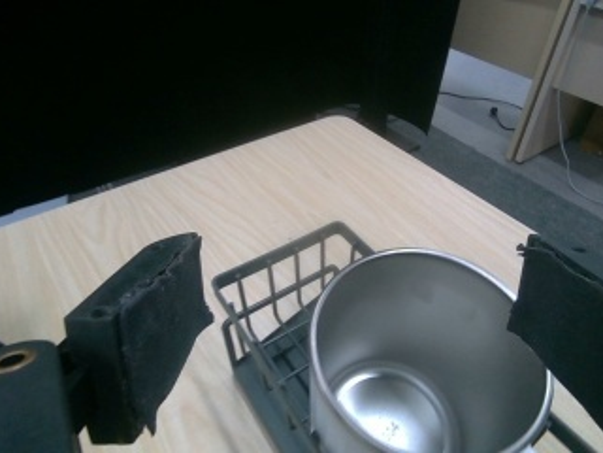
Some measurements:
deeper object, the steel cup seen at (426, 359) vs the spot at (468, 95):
the spot at (468, 95)
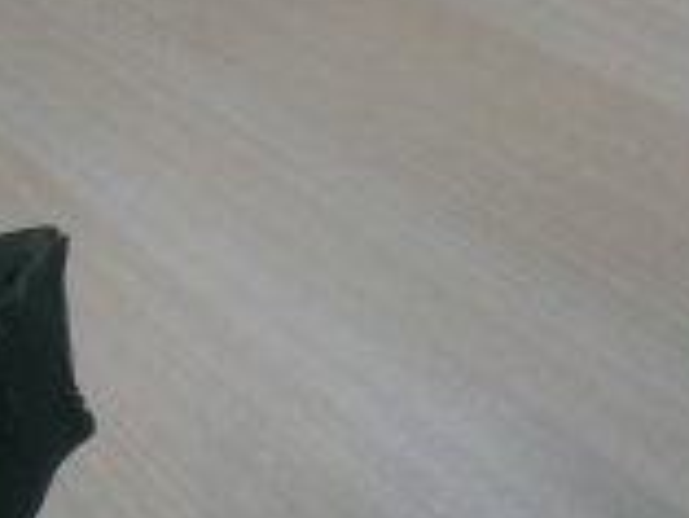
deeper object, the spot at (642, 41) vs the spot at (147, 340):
the spot at (642, 41)
